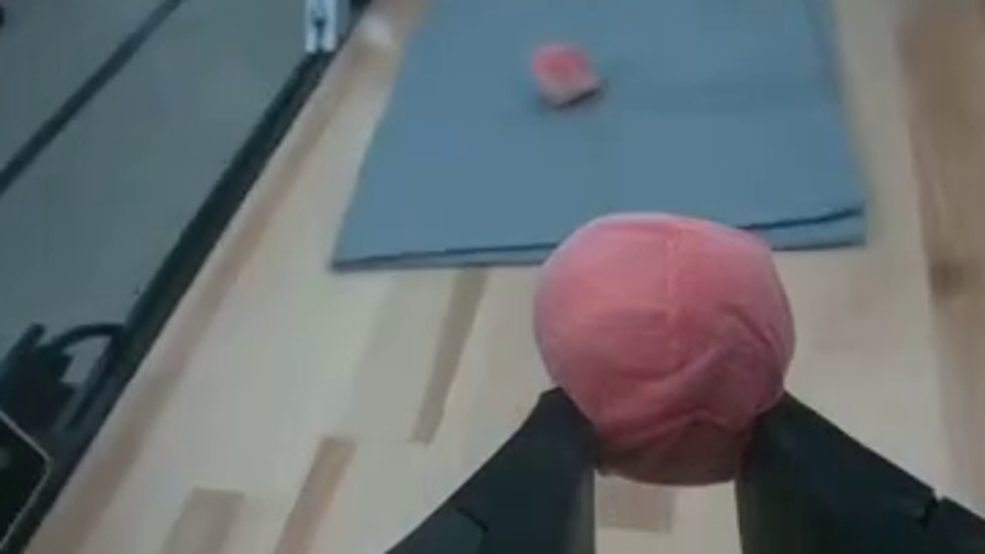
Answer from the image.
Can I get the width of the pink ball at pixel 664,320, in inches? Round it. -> ~1 inch
